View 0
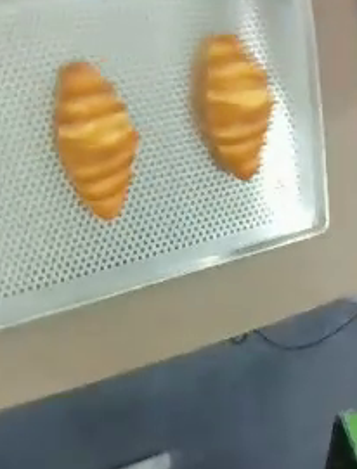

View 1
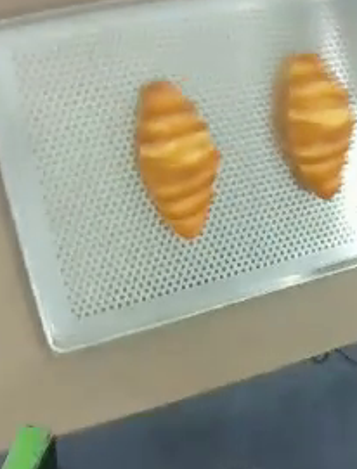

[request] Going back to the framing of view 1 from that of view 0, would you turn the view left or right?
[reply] Left
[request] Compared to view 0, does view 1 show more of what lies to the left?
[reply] Yes
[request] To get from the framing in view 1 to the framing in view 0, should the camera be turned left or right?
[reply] Right
